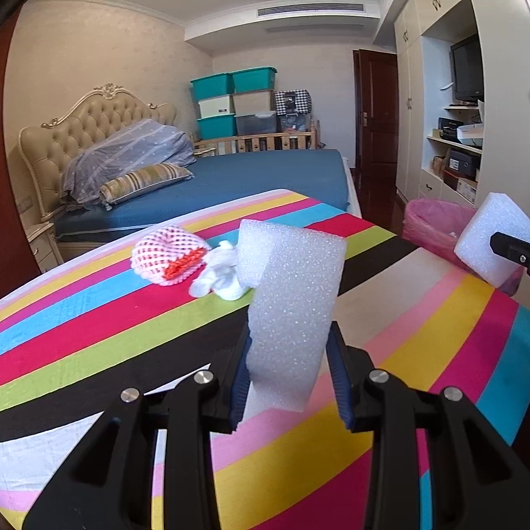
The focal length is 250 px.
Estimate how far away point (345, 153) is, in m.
3.748
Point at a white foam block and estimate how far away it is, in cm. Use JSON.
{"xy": [289, 315], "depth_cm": 10.6}
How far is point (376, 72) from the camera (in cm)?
276.0
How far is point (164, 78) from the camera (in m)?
2.175
